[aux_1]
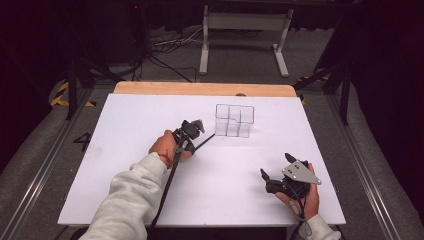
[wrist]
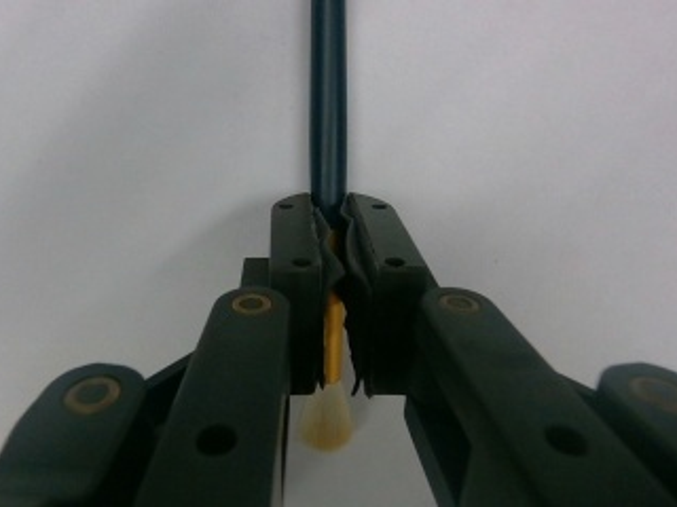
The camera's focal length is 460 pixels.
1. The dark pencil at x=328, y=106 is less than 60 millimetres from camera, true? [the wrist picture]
No.
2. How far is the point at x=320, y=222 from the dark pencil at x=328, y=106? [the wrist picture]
26 millimetres.
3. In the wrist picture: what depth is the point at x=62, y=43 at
97 millimetres.
